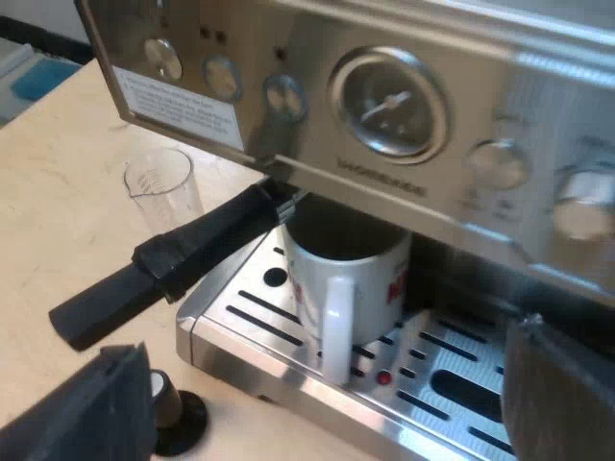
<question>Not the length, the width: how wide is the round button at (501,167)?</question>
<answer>The span of the round button at (501,167) from edge to edge is 0.7 inches.</answer>
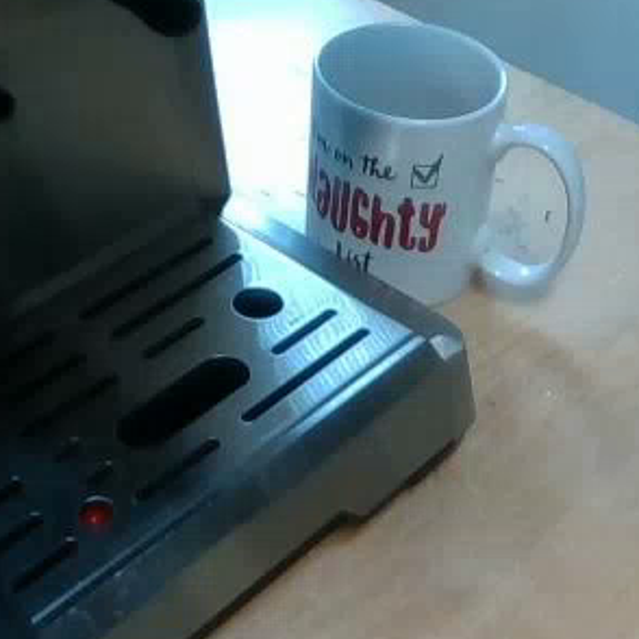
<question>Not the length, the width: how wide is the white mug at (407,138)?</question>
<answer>The span of the white mug at (407,138) from edge to edge is 4.3 inches.</answer>
